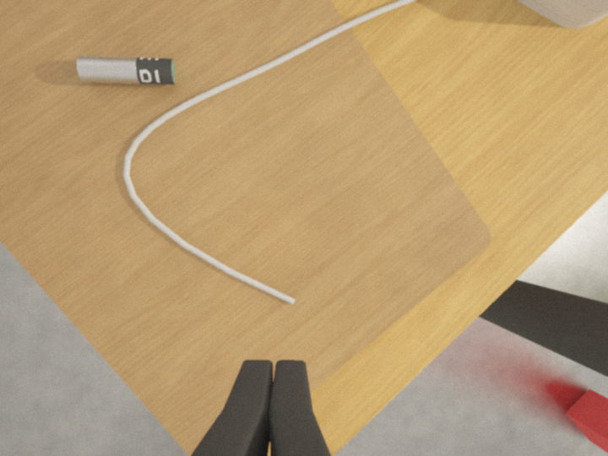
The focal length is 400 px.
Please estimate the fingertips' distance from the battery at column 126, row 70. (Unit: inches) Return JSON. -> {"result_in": 10.1}
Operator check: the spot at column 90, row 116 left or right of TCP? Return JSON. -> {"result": "left"}
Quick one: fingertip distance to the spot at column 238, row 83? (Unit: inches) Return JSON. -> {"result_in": 9.9}
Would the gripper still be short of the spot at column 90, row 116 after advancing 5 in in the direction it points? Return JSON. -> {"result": true}
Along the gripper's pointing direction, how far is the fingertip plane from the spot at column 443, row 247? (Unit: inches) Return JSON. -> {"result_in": 8.7}
